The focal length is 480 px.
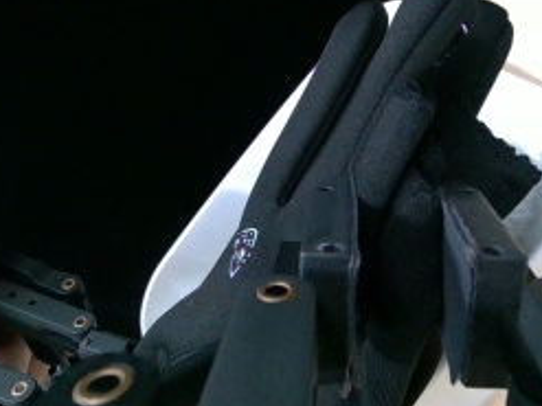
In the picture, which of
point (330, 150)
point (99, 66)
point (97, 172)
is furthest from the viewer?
point (97, 172)

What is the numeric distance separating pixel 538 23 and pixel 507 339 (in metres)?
0.333

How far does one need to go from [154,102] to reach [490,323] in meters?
0.903

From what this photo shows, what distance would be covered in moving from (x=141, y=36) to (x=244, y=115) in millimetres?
237

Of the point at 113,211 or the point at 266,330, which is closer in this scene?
the point at 266,330

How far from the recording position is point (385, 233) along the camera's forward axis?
92 mm

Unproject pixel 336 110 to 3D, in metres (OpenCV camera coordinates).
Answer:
(0.017, -0.024, 0.120)

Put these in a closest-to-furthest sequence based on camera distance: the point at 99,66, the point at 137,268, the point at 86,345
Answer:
1. the point at 86,345
2. the point at 99,66
3. the point at 137,268

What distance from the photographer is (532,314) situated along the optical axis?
0.062 meters

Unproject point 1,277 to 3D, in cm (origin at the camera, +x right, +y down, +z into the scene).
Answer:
(-11.8, 3.3, 23.2)

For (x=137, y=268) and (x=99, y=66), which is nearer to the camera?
(x=99, y=66)

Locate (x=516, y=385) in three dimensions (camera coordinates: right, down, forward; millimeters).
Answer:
(35, 26, 64)

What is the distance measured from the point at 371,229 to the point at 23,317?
17.9 cm

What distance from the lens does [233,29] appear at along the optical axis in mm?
876

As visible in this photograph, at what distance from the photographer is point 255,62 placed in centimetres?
91.8

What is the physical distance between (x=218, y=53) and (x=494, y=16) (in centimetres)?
84.0

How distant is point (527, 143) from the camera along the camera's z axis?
0.282m

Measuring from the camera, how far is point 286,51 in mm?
920

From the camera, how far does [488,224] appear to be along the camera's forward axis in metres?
0.076

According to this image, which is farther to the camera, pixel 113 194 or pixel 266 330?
pixel 113 194

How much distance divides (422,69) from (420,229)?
0.034 meters

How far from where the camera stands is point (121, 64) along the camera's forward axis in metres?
0.865

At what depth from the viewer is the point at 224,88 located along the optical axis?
93.2cm
